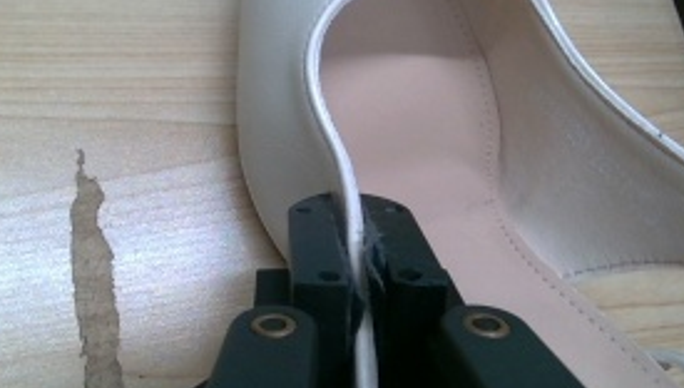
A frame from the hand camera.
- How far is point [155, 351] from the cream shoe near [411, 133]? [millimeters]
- Roughly 94mm in a straight line.
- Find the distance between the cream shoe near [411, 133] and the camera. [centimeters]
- Roughly 16.3cm.
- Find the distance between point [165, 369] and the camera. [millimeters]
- Its depth is about 118mm.
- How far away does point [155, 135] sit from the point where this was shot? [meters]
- 0.134m or so.
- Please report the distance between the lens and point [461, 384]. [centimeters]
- Somewhere near 6.5cm.
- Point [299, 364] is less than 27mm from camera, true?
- no
